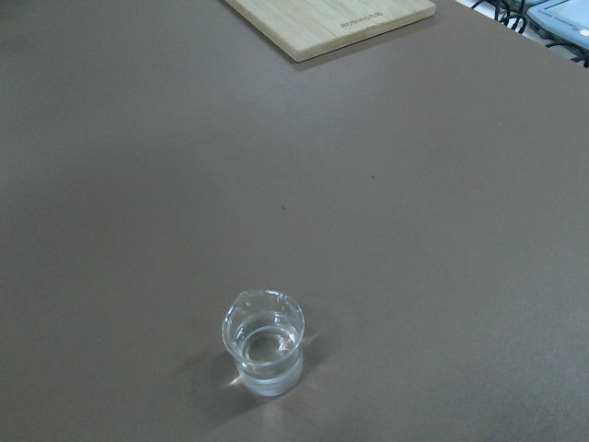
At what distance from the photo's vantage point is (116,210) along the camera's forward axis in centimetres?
40.2

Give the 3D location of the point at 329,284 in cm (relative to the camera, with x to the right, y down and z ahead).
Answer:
(2.7, 5.2, 34.4)

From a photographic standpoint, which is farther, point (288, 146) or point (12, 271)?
point (288, 146)

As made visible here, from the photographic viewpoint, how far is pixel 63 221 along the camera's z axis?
0.40 metres

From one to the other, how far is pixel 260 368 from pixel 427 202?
22.8cm

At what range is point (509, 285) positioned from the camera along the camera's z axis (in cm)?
33.9

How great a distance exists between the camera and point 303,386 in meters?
0.29

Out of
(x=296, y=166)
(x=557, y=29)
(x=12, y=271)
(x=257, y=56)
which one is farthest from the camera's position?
(x=557, y=29)

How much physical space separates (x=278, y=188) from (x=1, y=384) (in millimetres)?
267

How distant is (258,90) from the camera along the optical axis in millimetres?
522

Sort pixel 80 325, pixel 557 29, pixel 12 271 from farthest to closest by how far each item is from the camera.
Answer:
pixel 557 29
pixel 12 271
pixel 80 325

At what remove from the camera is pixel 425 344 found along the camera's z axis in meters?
0.31

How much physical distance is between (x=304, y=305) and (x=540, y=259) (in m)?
0.20

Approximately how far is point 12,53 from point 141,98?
0.24 m

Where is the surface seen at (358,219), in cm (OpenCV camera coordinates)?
(5.7, 0.0, 38.6)

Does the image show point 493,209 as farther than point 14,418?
Yes

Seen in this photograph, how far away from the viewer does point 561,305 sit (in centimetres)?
32.6

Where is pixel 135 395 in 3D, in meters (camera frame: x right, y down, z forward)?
(-0.110, 0.121, 0.292)

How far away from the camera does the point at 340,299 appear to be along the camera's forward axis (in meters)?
0.34

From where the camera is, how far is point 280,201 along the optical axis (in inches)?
15.90

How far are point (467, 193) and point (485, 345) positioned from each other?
152 mm

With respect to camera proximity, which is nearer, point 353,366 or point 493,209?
point 353,366

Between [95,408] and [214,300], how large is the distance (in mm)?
108
